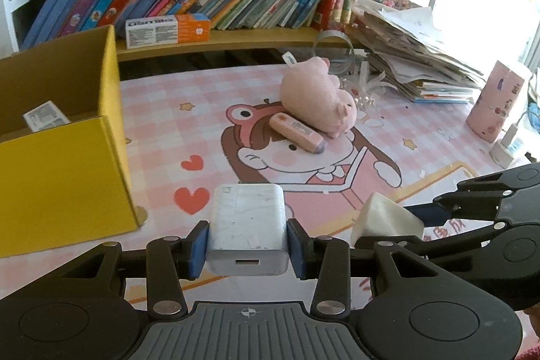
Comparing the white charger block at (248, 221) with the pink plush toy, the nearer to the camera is the white charger block.
